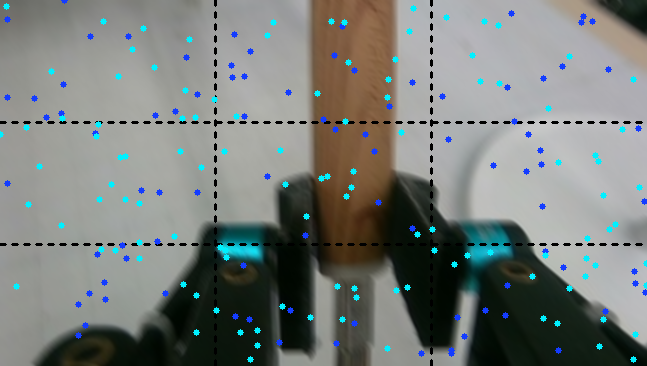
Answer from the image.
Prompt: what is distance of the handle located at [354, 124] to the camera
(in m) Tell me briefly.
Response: Looks like 0.088 m.

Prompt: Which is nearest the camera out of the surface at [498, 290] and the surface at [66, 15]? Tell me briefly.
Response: The surface at [498, 290] is nearer.

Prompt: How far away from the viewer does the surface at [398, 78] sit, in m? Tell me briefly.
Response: Somewhere near 0.322 m.

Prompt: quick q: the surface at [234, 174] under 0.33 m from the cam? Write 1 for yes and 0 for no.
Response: 1

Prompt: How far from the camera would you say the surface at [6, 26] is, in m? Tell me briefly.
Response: Estimated at 0.329 m.

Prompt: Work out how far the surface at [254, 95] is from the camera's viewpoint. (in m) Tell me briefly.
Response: It's 0.298 m away.

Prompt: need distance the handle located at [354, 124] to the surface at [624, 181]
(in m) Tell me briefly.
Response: Around 0.250 m.

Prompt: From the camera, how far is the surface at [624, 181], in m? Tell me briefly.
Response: Somewhere near 0.257 m.

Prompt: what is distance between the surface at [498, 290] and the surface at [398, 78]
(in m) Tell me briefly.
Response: About 0.280 m.

